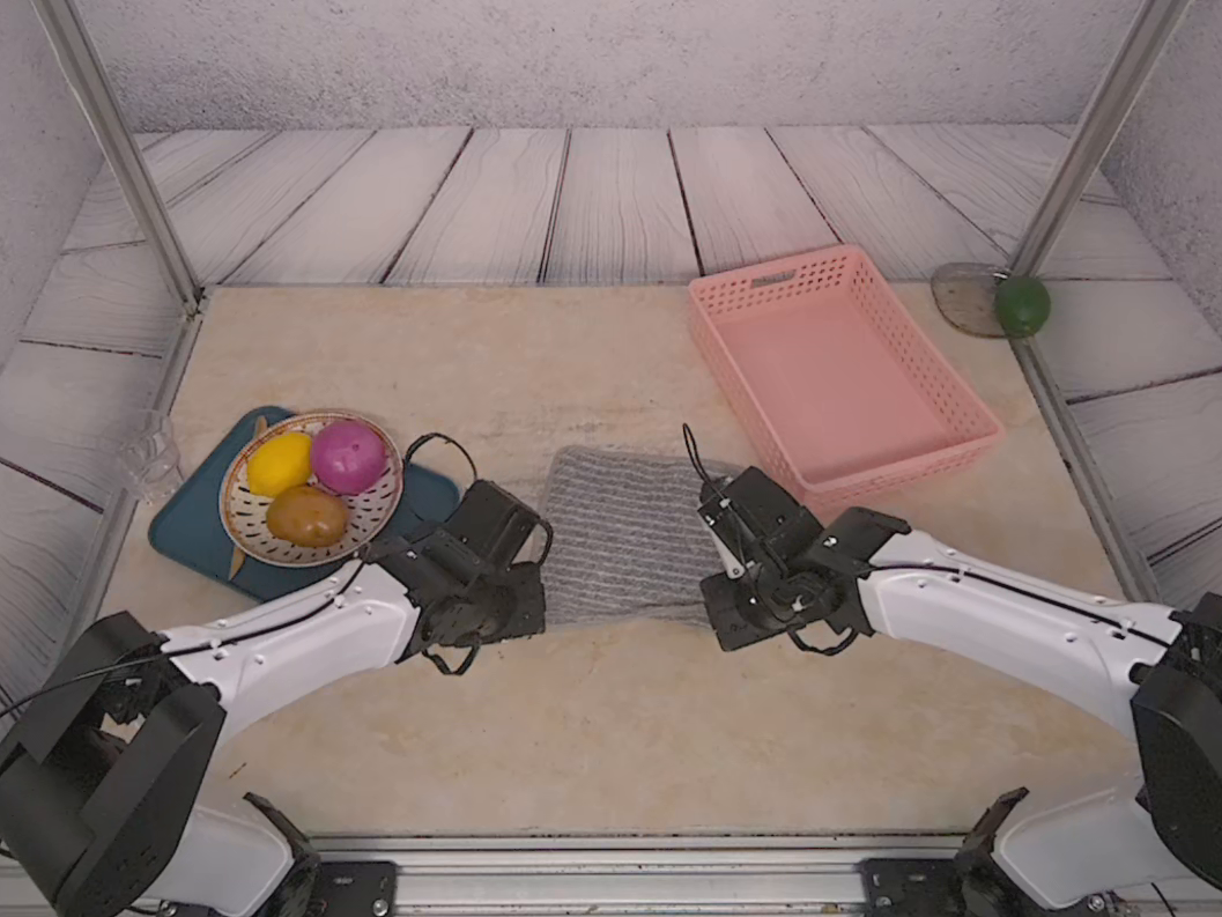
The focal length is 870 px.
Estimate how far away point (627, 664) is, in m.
0.895
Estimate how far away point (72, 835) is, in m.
0.429
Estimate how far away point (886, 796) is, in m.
0.811
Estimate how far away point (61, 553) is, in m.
0.961
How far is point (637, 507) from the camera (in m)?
1.007
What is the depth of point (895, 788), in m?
0.817
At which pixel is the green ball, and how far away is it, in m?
(1023, 305), 1.164 m
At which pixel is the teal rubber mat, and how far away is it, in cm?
(193, 525), 99.1 cm
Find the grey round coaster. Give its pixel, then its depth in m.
(969, 295), 1.229 m
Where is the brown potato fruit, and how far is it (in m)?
(310, 516), 0.940 m
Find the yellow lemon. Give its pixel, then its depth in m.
(281, 461), 0.997 m
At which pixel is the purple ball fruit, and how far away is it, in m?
(348, 455), 0.975 m
